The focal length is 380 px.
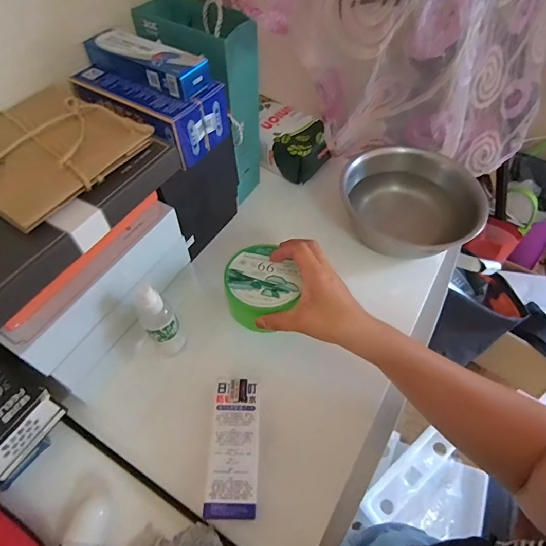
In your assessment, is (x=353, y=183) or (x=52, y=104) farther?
(x=353, y=183)

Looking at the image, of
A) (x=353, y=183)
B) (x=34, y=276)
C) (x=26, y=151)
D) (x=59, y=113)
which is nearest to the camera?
(x=34, y=276)

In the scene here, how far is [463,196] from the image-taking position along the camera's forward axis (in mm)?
593

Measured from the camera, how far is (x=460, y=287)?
1.04 meters

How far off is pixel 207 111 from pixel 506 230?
1107 mm

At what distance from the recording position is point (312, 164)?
2.045 ft

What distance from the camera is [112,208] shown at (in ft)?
1.08

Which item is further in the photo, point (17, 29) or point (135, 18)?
point (135, 18)

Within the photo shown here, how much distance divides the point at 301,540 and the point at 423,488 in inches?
29.87

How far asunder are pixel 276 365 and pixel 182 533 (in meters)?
0.20

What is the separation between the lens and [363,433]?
17.90 inches

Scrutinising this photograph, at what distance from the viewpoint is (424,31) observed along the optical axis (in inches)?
16.18

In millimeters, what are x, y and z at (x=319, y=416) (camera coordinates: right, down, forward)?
(58, 177, 464)

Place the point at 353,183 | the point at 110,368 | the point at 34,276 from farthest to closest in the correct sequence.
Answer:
the point at 353,183 > the point at 110,368 > the point at 34,276

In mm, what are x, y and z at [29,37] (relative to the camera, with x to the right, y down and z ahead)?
(-243, -235, 374)

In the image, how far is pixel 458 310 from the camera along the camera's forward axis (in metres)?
0.97

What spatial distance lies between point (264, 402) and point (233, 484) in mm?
109

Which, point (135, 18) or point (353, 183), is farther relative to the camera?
point (353, 183)

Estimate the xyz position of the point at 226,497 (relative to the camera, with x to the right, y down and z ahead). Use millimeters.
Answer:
(-44, 217, 362)

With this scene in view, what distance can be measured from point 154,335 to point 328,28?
37.2 cm

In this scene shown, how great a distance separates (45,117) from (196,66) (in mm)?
154

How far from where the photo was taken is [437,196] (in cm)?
60.6

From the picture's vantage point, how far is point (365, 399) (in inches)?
18.66
